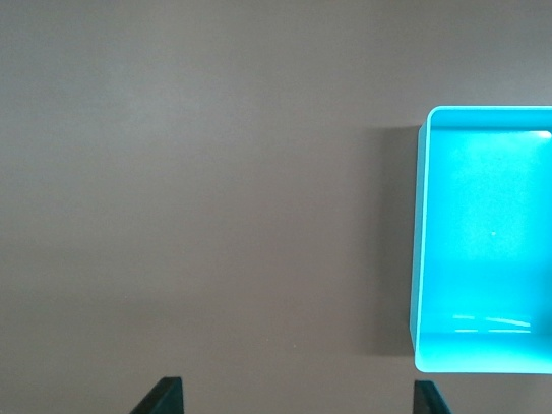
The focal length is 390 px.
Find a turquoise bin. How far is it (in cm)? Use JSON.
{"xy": [525, 188], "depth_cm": 54.4}
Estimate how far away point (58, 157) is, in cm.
55.8
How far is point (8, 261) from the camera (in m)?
0.590
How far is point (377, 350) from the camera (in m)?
0.596
